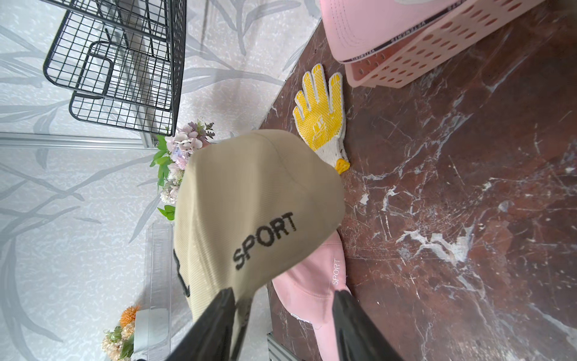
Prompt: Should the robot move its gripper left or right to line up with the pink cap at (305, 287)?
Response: Right

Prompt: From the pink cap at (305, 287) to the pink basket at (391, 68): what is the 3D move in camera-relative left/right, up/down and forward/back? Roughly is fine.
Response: Right by 8 cm, then up by 30 cm, then back by 13 cm

